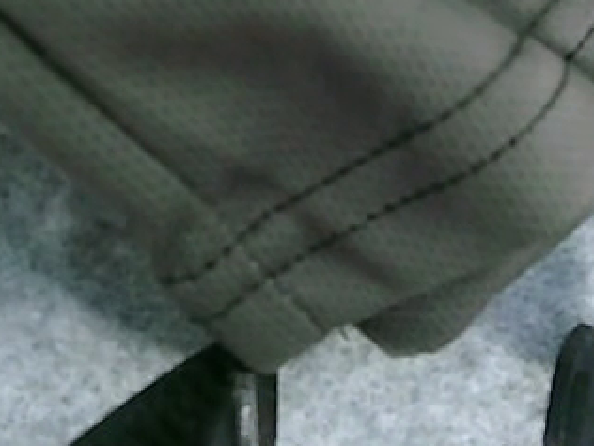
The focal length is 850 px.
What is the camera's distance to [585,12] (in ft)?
0.308

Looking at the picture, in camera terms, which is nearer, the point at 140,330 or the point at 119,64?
the point at 119,64

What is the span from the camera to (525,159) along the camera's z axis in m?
0.095

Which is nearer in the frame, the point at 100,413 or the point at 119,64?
the point at 119,64

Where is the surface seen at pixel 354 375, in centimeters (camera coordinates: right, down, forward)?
(0.8, 2.2, 12.3)

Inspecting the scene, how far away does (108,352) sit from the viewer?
0.129 meters

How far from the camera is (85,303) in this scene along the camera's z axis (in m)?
0.127

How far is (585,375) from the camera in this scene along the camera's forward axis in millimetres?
100

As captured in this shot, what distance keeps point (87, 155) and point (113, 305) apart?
0.103 feet

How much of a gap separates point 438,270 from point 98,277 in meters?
0.053

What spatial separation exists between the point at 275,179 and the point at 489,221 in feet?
0.084

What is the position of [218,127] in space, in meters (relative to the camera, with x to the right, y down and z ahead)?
(-0.009, -0.011, 0.101)

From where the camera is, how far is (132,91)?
0.100 meters

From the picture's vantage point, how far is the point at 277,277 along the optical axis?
0.105 m

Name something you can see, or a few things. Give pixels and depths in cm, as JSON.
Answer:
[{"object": "shirt", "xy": [386, 213], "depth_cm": 9.7}]

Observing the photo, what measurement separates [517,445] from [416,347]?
0.080ft

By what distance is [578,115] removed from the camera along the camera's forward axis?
0.312 ft
